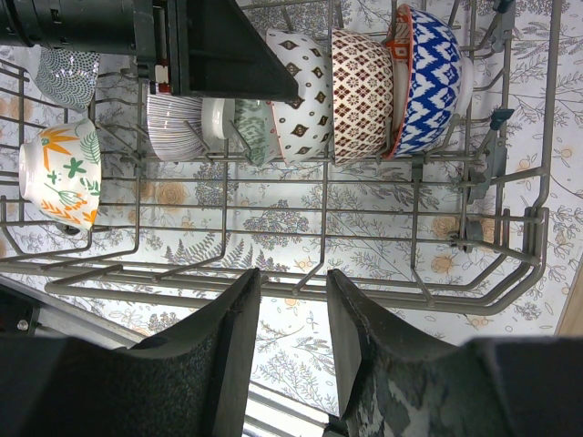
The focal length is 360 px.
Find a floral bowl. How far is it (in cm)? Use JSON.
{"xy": [59, 164], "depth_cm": 33.2}
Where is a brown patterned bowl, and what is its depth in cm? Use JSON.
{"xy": [361, 61], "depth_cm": 25.7}
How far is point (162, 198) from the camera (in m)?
0.441
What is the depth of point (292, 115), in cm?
27.1
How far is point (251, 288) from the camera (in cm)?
11.8
